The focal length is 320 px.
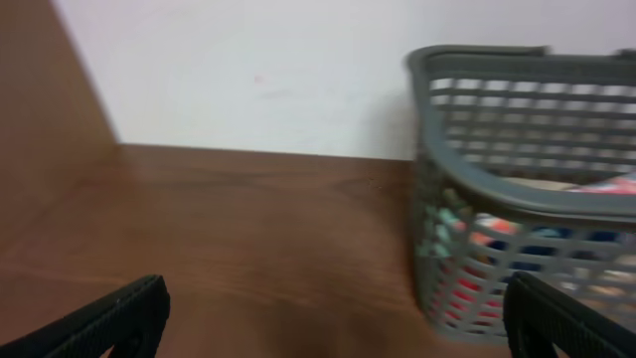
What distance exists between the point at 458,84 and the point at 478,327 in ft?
0.991

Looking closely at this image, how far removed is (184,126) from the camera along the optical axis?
27.88 inches

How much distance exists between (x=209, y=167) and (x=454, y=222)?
53.6 cm

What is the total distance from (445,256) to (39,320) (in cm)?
51.7

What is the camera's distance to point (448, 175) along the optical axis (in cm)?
21.4

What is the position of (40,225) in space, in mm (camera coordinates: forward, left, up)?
(556, 487, -79)

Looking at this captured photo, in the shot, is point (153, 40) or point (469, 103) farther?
point (153, 40)

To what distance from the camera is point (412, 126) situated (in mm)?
639

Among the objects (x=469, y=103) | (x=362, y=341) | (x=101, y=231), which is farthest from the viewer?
(x=101, y=231)

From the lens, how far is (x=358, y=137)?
67.1cm

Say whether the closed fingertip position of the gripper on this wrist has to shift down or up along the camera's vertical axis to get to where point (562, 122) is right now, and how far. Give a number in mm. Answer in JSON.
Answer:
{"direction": "up", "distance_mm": 113}

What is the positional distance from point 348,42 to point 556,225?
1.469 ft

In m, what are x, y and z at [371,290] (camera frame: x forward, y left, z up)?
(0.454, -0.072, -0.156)

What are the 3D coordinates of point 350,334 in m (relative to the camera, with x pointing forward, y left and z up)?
(0.407, -0.039, -0.195)

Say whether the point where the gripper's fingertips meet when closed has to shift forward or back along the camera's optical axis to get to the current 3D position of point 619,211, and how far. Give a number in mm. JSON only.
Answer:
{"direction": "forward", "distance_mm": 86}

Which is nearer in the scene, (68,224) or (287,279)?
(287,279)

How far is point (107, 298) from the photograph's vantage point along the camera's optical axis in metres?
0.078

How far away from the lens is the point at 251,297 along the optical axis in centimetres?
44.7

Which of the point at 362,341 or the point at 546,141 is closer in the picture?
the point at 362,341

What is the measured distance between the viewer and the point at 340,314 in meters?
0.427

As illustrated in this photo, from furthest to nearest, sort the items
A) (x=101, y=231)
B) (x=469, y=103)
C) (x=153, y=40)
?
(x=153, y=40)
(x=101, y=231)
(x=469, y=103)

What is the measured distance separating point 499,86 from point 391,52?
19.8cm

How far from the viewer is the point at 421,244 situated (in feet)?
1.304

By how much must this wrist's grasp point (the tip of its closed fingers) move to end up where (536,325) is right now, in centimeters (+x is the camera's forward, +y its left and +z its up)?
(-2.8, -4.7, 0.3)

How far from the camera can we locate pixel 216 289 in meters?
0.457

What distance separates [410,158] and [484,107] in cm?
25.3

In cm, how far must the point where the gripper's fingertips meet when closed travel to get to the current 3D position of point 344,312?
36.5
